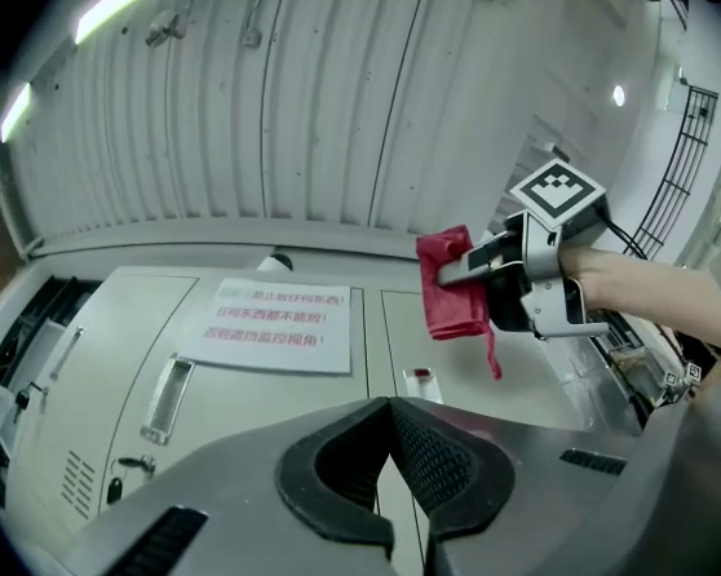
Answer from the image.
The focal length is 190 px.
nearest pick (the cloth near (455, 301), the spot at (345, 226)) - The cloth near (455, 301).
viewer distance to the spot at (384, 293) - 12.7 in.
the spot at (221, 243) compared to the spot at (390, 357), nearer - The spot at (390, 357).
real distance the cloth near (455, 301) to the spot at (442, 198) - 50.7 in.
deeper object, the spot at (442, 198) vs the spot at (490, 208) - The spot at (442, 198).
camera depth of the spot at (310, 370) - 8.0 in.
